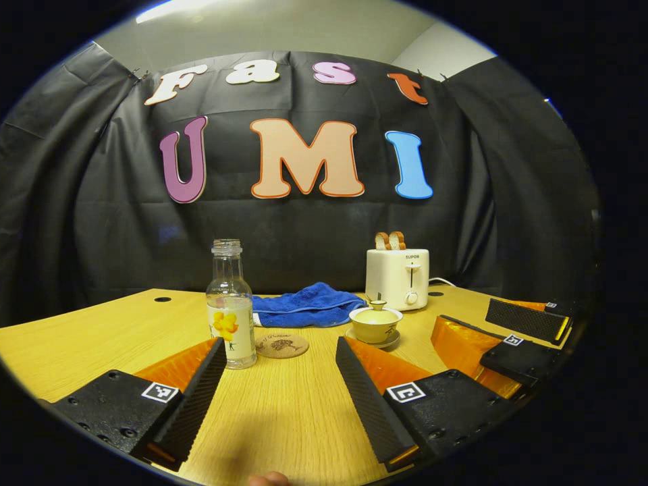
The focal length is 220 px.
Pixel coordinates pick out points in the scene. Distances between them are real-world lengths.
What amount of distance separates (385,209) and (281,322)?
500mm

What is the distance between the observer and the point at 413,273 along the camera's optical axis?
1.537 ft

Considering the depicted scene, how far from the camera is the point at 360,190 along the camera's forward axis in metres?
0.65

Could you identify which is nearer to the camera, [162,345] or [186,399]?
[186,399]

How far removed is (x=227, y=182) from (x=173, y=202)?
0.672 feet

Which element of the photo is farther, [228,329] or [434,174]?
[434,174]

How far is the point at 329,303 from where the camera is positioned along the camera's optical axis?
18.58 inches

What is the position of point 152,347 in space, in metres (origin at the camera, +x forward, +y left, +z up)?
(0.232, 0.273, -0.202)

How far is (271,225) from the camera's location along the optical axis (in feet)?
2.06

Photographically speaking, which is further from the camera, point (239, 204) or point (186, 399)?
point (239, 204)

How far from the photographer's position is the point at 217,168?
1.887 ft

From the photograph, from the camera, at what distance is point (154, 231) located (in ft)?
1.87

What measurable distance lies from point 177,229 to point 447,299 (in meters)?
0.89

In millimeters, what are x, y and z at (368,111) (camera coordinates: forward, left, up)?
(651, -192, 547)

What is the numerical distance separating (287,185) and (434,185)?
0.53m

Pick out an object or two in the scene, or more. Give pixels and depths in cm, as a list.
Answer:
- worktop (121, 331): 24.7 cm

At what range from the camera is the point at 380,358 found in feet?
0.37

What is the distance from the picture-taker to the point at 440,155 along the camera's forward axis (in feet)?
2.34
